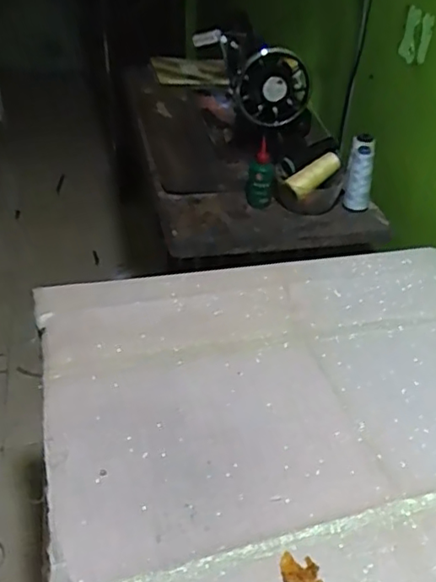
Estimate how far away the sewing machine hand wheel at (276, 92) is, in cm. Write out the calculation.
Endpoints: (271, 47), (271, 128)
True span ≈ 14.2 cm
Apparent span = 128 − 47 = 81 px
Focal length ≈ 610 px
Distance = focal length × true span ÷ apparent span = 610 × 14.2 ÷ 81 = 106.9 cm
